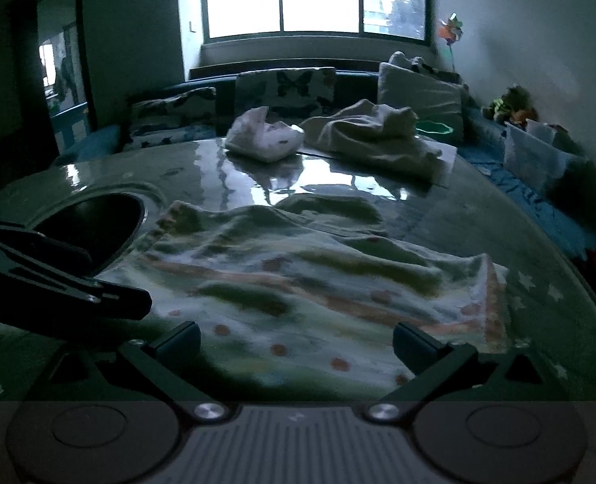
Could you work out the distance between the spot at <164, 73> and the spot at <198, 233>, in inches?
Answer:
80.1in
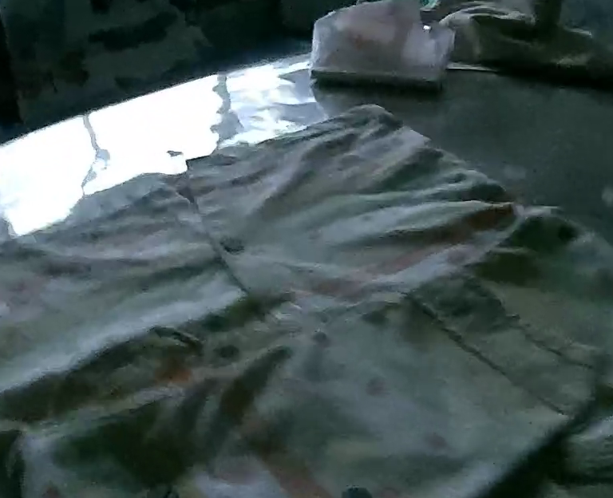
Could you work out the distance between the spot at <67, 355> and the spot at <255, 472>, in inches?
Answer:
4.8in
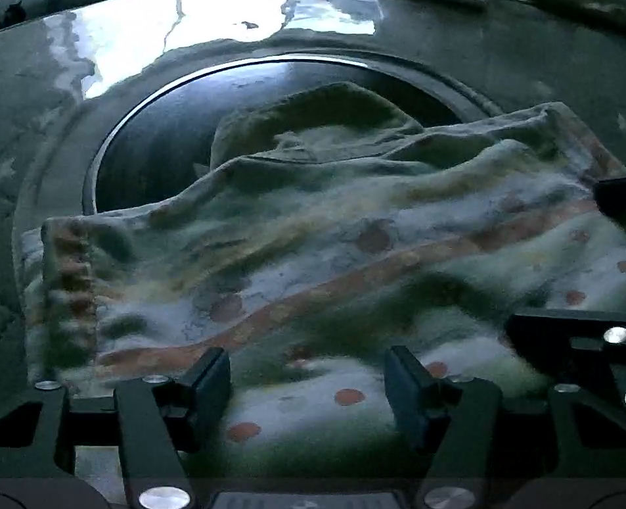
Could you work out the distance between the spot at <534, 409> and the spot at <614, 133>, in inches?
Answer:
11.7in
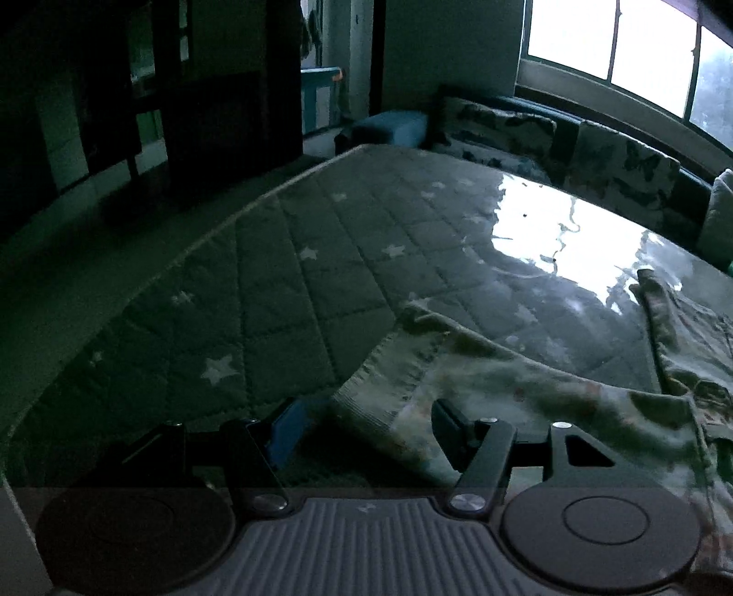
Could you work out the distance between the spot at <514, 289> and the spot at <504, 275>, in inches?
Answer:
0.7in
